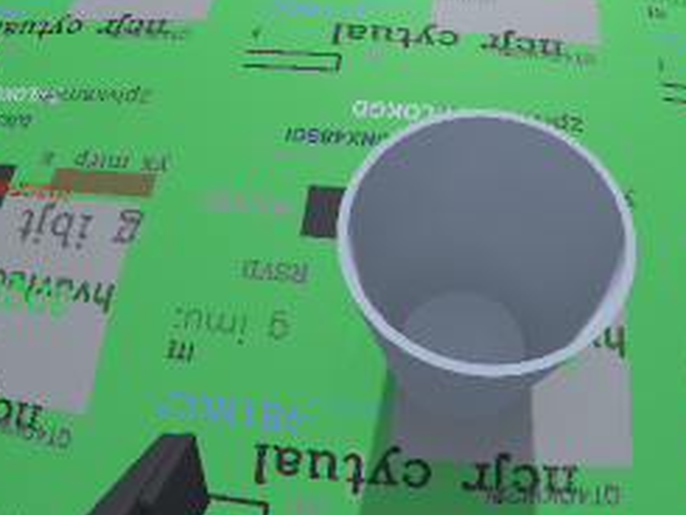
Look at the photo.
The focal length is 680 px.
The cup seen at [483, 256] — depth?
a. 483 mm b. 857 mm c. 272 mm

c

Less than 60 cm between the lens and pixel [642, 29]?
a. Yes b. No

a

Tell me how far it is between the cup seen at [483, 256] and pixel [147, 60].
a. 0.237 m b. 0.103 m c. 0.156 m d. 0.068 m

a

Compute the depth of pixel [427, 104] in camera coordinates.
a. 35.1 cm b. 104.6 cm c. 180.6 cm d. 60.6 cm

a

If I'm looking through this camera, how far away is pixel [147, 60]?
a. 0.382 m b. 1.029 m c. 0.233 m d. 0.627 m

a

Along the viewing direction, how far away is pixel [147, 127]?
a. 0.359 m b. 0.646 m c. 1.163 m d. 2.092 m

a

